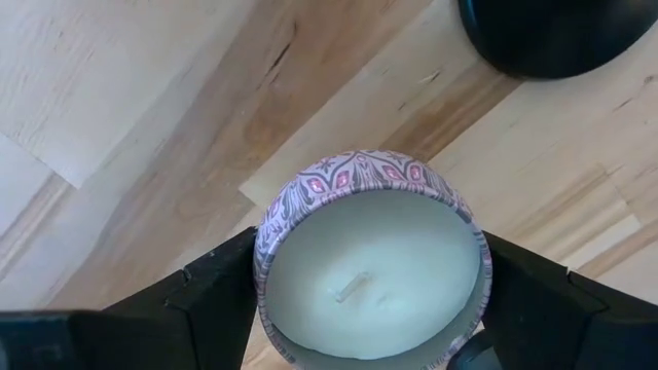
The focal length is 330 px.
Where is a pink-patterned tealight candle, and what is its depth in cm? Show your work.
Position in the image: (370, 267)
Opposite edges: (253, 260), (490, 260)
Span in pixels = 490 - 253 = 237 px
Real span ≈ 5.9 cm
Distance = focal length * real span / span in pixels = 330 * 5.9 / 237 = 8.2 cm
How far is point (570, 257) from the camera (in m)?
0.150
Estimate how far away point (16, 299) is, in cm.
15.2
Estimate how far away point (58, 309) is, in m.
0.156
